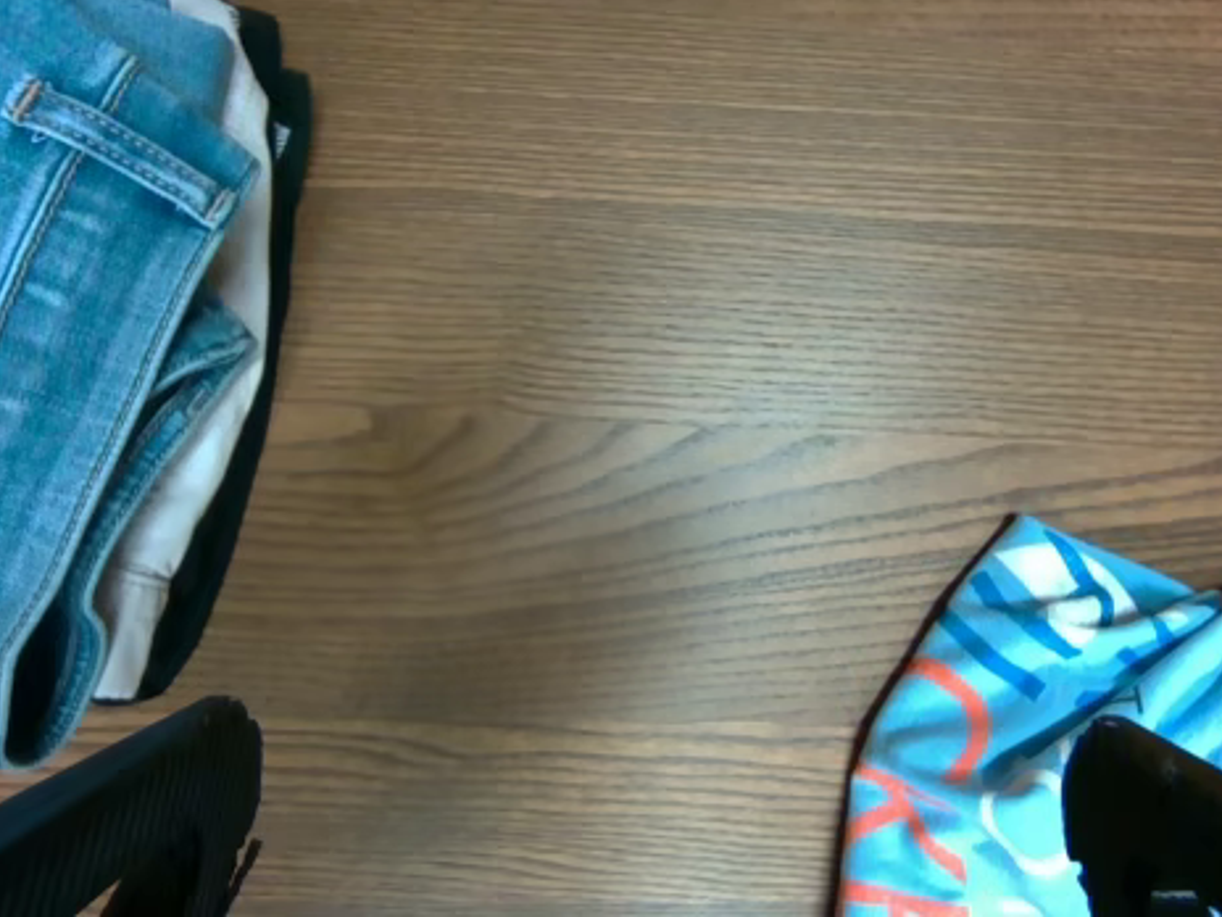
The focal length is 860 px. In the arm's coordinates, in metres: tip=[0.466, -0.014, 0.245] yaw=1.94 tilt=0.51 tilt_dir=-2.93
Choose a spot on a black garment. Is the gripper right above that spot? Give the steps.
Black garment: pixel (196, 586)
Where the gripper would land: (609, 557)
Gap right in the image ~ -0.152 m
Gap up in the image ~ -0.011 m
Image right, in the arm's axes = (cos(yaw), sin(yaw)) = (cos(1.94), sin(1.94)) = (-0.361, 0.933)
Image up, in the arm's axes = (-sin(yaw), cos(yaw)) = (-0.933, -0.361)
Move = gap right * image right + gap up * image up = -0.152 * (-0.361, 0.933) + (-0.011) * (-0.933, -0.361) = (0.065, -0.138) m
Target = tip + move = (0.466, -0.014) + (0.065, -0.138) = (0.531, -0.152) m
Distance to move = sqrt(0.065**2 + (-0.138)**2) = 0.153 m
Lined up (within 0.02 m)? 0.153 >= 0.02, so no
